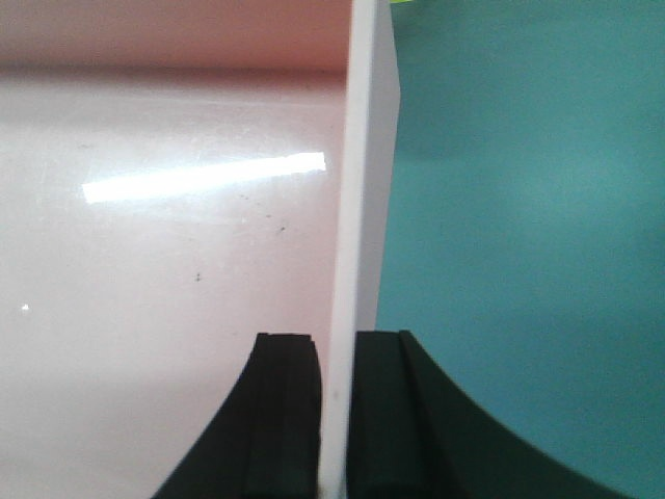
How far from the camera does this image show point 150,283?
0.661ft

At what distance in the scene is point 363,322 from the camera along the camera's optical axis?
0.388 feet

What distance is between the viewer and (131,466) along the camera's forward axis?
19.4 cm

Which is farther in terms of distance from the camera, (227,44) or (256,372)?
(227,44)

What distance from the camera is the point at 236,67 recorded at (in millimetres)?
210

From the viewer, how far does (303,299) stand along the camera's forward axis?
193 mm

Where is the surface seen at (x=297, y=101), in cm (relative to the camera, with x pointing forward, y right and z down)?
(20.5, -1.4, -5.2)

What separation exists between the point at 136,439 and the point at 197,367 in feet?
0.116

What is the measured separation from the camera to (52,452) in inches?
7.83

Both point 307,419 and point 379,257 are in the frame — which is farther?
point 379,257

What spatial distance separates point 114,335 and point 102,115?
90 millimetres

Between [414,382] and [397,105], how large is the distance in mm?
144

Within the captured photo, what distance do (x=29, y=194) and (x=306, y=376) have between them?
0.175 m

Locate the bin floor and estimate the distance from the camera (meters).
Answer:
[157, 261], 0.202 meters

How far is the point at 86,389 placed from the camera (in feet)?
0.659

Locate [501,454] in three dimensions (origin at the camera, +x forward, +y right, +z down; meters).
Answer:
(0.070, 0.023, 0.030)

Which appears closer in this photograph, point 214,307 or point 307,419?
point 307,419

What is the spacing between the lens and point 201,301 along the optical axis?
7.80 inches
